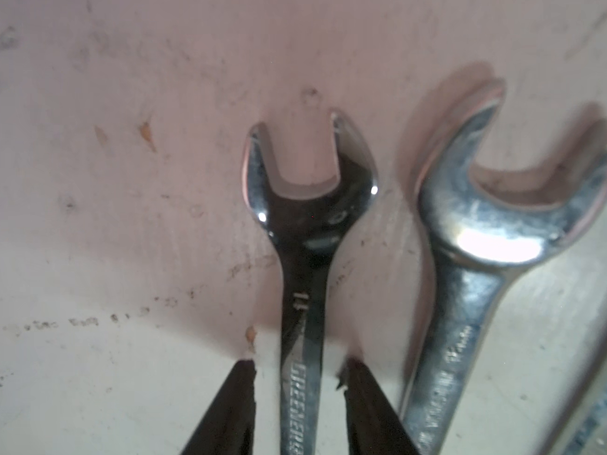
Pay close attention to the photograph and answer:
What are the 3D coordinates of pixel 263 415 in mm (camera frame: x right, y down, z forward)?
(-15, 64, 119)

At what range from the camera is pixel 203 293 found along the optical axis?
0.310 feet

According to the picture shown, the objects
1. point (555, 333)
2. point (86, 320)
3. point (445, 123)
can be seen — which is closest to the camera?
point (445, 123)

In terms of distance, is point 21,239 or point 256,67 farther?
point 21,239

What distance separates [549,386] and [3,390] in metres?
0.21

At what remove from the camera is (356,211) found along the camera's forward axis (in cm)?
7.2

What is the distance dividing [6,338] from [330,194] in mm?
141

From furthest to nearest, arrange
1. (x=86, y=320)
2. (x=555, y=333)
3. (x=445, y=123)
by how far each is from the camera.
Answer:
(x=86, y=320)
(x=555, y=333)
(x=445, y=123)

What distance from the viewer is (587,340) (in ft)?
0.27

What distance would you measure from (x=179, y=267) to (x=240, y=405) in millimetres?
38

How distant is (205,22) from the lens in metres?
0.06

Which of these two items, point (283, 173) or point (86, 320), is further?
point (86, 320)

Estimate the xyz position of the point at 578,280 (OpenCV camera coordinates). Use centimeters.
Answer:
(6.3, 1.1, 7.4)

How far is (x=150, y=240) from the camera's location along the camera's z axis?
8.8 centimetres

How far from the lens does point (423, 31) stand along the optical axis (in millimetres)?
54

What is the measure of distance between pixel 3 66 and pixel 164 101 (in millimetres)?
41

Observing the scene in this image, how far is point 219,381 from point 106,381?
0.163 feet

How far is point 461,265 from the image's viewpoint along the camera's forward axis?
73mm

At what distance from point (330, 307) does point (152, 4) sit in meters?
0.08

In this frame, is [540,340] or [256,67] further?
[540,340]

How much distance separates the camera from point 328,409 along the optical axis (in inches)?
4.37

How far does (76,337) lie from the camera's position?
0.12 meters

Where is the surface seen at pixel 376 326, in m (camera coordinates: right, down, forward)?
(0.020, 0.026, 0.090)
